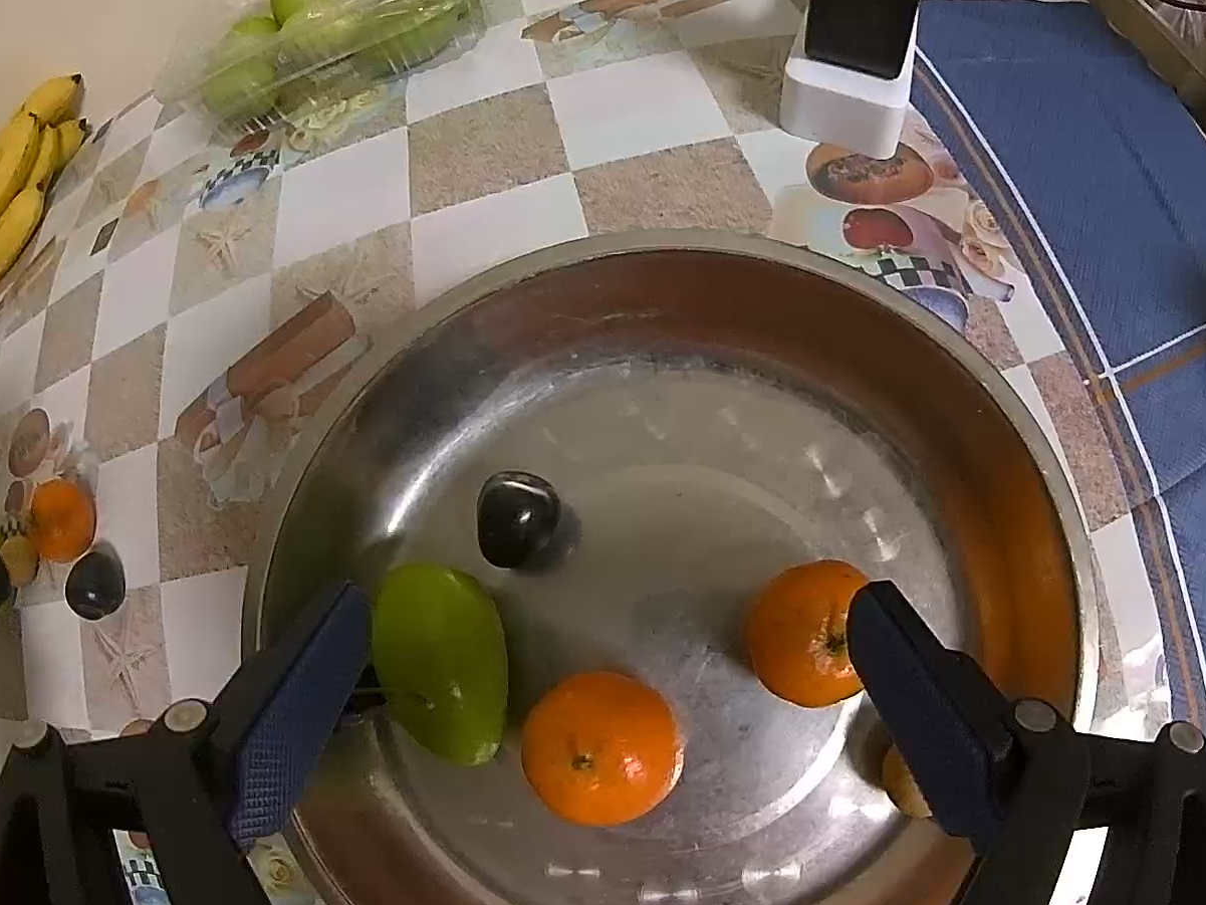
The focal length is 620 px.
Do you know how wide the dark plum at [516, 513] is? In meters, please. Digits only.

0.023

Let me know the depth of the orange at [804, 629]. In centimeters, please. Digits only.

13.3

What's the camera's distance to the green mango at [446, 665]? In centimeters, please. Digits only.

14.0

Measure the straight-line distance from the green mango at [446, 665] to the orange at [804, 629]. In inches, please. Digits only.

3.4

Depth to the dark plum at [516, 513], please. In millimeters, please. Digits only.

160

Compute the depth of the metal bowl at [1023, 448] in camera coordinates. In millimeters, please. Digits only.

135

